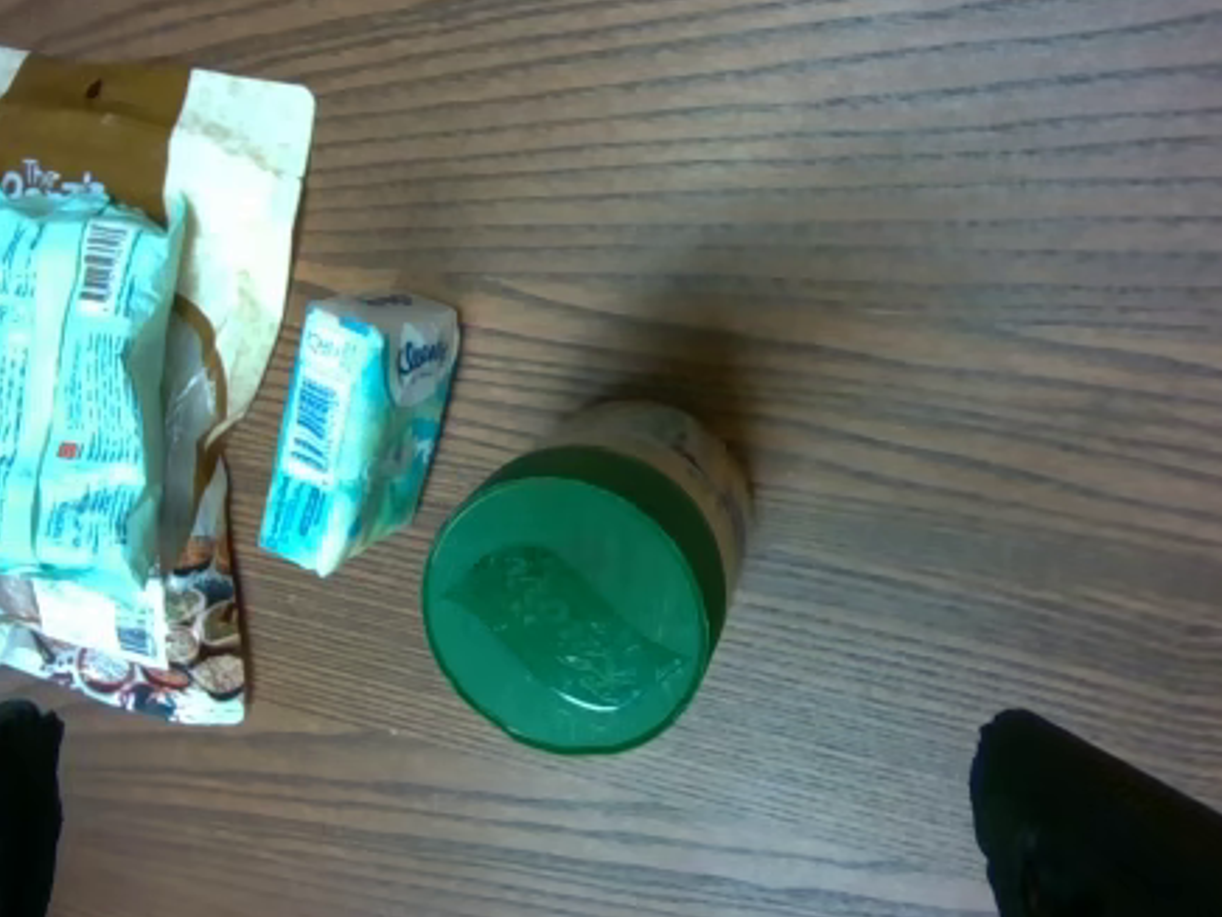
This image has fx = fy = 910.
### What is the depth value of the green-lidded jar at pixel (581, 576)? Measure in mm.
Its depth is about 192 mm.

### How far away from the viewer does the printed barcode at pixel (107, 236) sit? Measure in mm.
About 276 mm from the camera.

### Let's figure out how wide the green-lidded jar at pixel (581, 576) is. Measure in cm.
Maybe 6.0 cm.

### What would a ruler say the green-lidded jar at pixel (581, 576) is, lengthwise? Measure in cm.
I'd guess 9.1 cm.

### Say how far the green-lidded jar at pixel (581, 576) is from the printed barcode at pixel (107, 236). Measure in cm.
About 18.6 cm, straight-line.

